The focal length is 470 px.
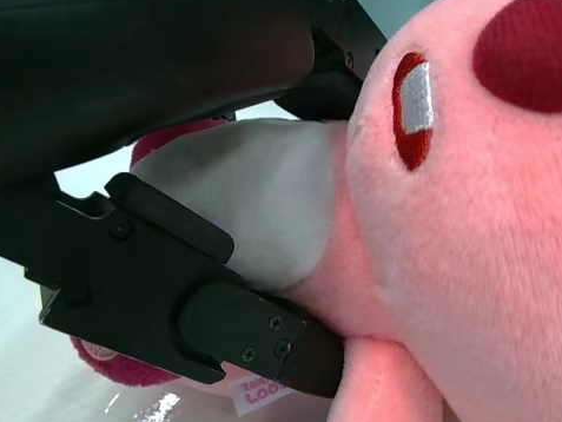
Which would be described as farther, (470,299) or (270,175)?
(270,175)

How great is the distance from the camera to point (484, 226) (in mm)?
67

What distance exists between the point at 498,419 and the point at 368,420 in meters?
0.025

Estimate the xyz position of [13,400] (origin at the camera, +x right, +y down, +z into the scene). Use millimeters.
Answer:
(-87, 62, 162)

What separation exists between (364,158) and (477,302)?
0.100 feet

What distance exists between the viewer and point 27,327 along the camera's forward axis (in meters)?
0.189

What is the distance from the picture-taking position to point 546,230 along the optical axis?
0.063 metres

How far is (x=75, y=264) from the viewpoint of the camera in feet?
0.260

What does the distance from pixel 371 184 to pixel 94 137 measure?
44 millimetres

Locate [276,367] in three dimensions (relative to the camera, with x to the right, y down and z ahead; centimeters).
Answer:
(-0.1, 3.2, 9.6)

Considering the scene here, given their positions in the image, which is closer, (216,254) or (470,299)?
(470,299)

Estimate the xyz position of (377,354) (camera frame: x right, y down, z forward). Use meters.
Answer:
(0.020, 0.029, 0.094)

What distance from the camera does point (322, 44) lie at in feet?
0.354

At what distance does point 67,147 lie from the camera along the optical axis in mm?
66

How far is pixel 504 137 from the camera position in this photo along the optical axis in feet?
0.222

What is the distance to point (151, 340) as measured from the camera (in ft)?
0.281

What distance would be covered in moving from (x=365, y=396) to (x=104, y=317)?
0.051 m

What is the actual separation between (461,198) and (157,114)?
0.154ft

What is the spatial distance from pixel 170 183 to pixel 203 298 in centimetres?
2.9

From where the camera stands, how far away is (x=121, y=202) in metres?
0.083
